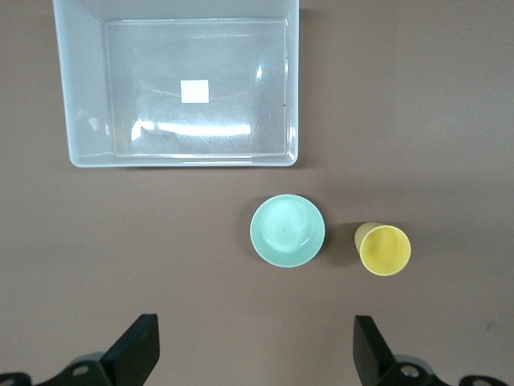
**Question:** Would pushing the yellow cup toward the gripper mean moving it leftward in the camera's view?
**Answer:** yes

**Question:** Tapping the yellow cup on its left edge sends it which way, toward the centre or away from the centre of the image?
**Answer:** away from the centre

